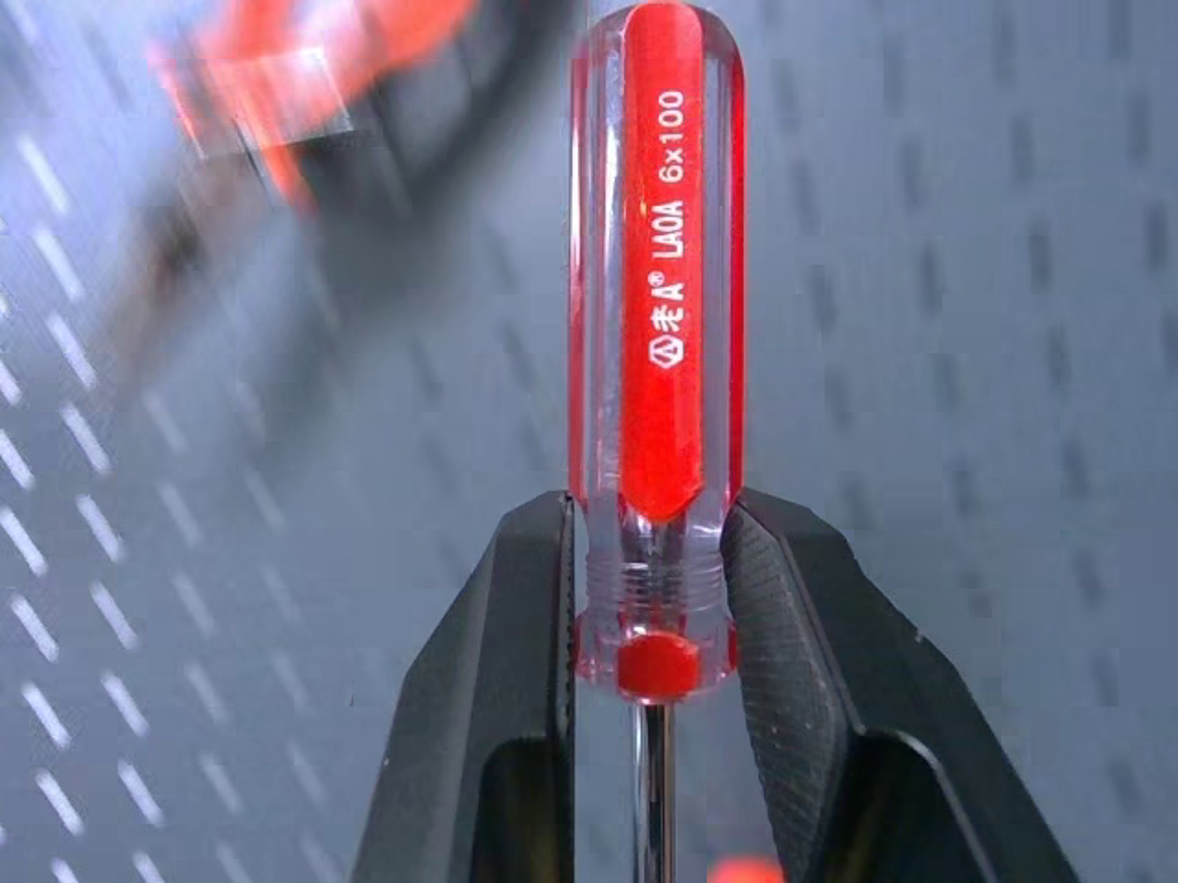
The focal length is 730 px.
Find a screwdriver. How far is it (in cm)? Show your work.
Location: (656, 212)
Edges: (568, 440), (739, 442)
Size in pixels = √((739 − 568)² + (442 − 440)²) = 171 px
True size ≈ 2.2 cm
Depth = focal length × true size ÷ size in pixels = 730 × 2.2 ÷ 171 = 9.4 cm
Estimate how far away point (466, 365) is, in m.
0.154
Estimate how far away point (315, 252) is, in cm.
15.2
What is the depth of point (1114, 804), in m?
0.157
